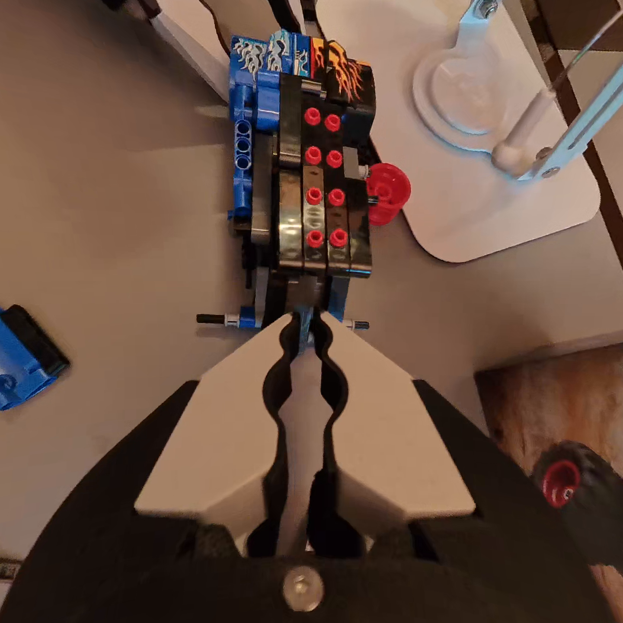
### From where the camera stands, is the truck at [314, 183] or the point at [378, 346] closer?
truck at [314, 183]

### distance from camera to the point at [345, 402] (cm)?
8.6

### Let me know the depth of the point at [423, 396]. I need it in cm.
8.8

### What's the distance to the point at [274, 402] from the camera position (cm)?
9.4

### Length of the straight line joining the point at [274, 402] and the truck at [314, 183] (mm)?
88

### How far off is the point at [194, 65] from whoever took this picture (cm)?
20.2

